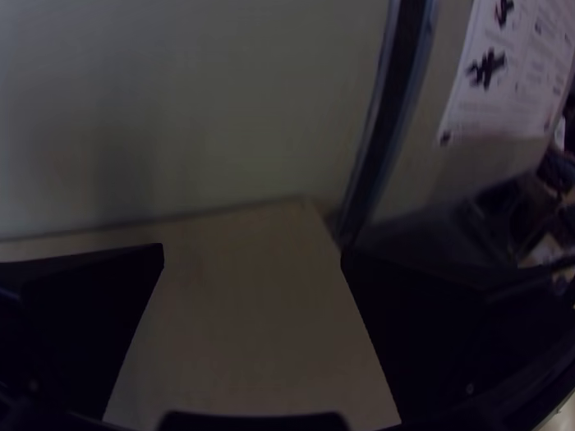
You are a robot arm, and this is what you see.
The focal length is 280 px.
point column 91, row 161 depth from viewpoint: 36 centimetres
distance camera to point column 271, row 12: 31 centimetres
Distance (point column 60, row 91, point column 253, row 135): 31 centimetres
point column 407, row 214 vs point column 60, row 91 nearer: Point column 60, row 91
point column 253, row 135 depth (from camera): 44 centimetres
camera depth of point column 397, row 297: 8 centimetres
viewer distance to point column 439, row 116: 54 centimetres
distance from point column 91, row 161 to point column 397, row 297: 45 centimetres
